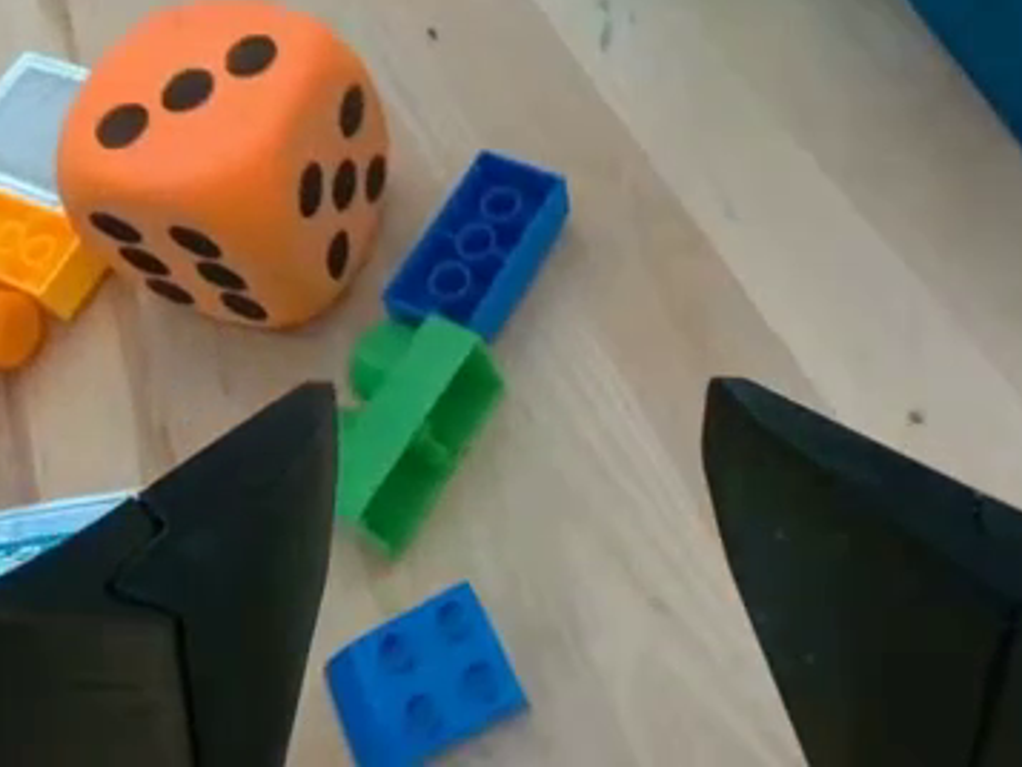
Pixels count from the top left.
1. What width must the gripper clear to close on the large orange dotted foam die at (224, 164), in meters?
Roughly 0.101 meters
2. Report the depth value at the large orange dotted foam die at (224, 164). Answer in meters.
Roughly 0.254 meters
